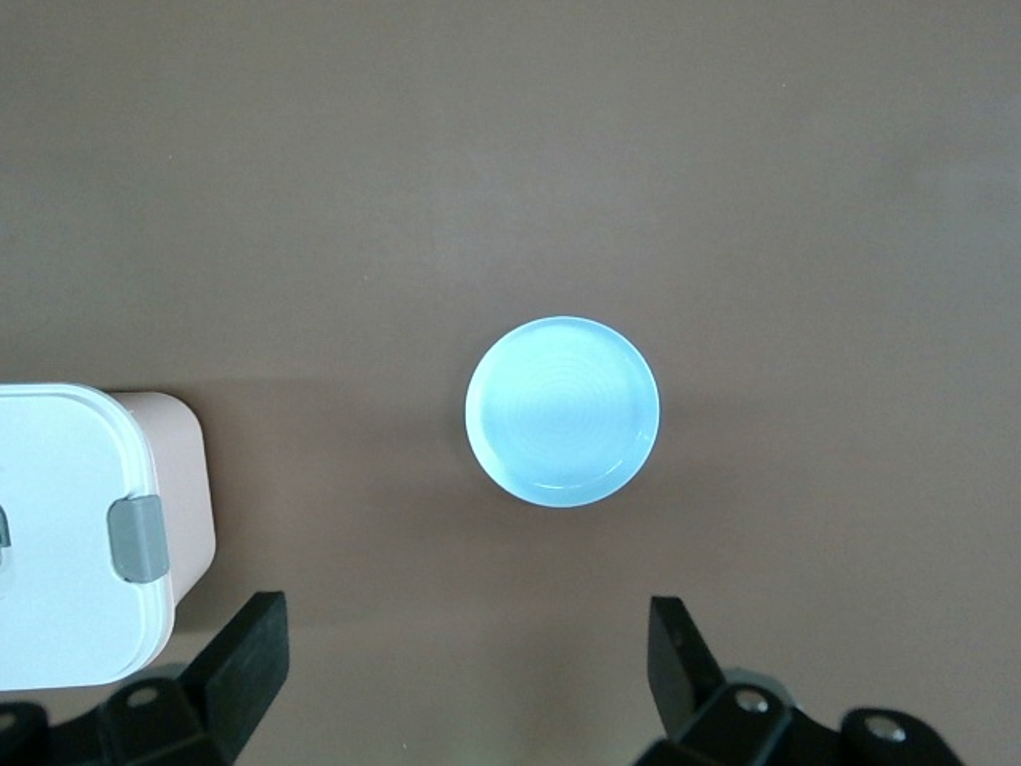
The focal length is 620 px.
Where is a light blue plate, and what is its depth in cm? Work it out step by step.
Location: (562, 410)
Endpoints: (493, 481), (631, 343)
Size in pixels = √((631 - 493)² + (481 - 343)²) = 195 px
True size ≈ 18.6 cm
Distance from the camera = focal length · true size / size in pixels = 620 · 18.6 / 195 = 59.1 cm
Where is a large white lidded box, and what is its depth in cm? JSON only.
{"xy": [72, 527], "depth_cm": 45.7}
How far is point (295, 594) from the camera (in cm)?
63.7
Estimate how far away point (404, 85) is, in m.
0.564
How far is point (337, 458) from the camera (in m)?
0.616
